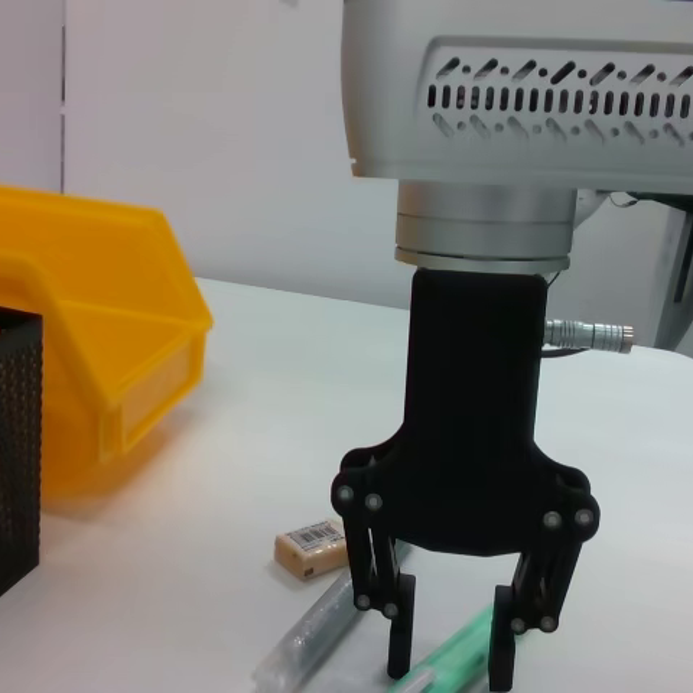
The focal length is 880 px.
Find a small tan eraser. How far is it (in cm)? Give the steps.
Position in the image: (311, 547)
Endpoints: (302, 527), (318, 575)
Span in pixels = sqrt((318 - 302)**2 + (575 - 527)**2) = 51 px
Actual span ~ 2.3 cm
Depth = focal length * actual span / span in pixels = 880 * 2.3 / 51 = 39.7 cm
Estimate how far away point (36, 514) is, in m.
0.359
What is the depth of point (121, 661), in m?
0.320
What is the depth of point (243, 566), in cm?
38.4
